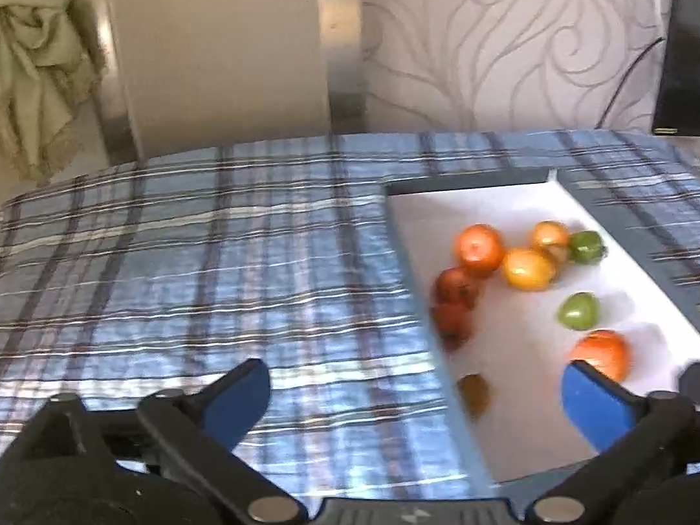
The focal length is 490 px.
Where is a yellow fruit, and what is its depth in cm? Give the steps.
Position in the image: (528, 268)
Edge pixels: (503, 260), (552, 279)
Apparent size = sqrt((552 - 503)^2 + (279 - 260)^2) = 53 px
Real size ≈ 4.0 cm
Depth = focal length * real size / apparent size = 490 * 4.0 / 53 = 37.0 cm
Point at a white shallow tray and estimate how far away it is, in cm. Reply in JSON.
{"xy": [524, 435], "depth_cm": 25.7}
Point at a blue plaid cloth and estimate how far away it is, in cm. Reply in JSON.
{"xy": [125, 283], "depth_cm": 37.7}
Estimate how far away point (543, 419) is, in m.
0.266
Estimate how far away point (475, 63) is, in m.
0.680
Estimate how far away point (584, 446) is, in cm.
24.8
